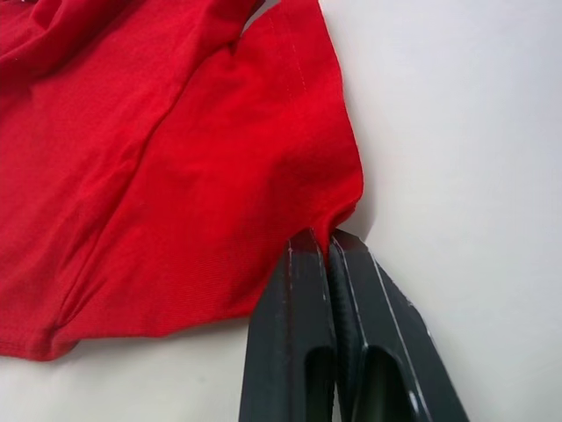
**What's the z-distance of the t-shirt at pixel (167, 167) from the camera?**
About 12.8 cm

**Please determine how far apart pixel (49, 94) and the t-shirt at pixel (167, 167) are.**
About 10.5 cm

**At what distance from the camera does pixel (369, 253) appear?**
About 7.6 cm

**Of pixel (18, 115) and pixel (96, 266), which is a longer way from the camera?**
Pixel (18, 115)

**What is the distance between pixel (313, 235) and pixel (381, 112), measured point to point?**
About 5.8 cm

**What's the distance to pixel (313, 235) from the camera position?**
About 8.3 cm

